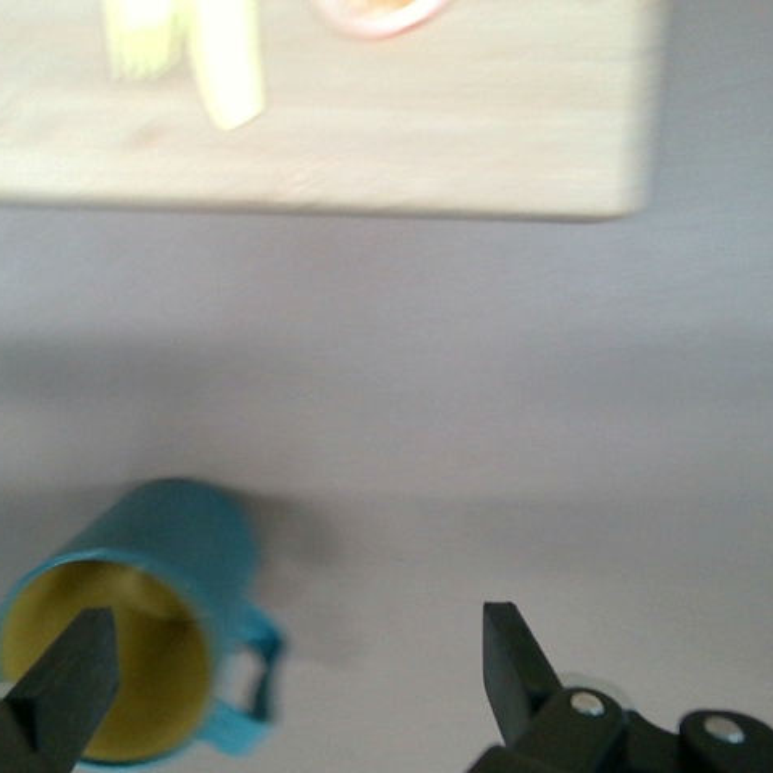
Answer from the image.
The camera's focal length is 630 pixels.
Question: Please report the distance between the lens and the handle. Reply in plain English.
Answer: The handle sits 23.9 cm from the camera.

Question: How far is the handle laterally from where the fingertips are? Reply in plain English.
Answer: Measured left/right from the fingertips, the handle sits 3.0 cm to the left.

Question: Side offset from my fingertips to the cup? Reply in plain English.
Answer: The lateral offset of the cup from the gripper fingertips is 5.0 cm to the left.

